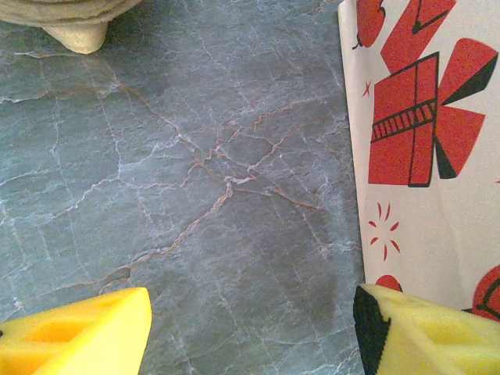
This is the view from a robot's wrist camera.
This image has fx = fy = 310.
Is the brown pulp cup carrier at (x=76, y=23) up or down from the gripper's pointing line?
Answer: Up.
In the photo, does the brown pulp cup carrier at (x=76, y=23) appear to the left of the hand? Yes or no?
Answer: yes
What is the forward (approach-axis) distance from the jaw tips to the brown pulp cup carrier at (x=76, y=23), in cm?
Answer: Approximately 3.6 cm.
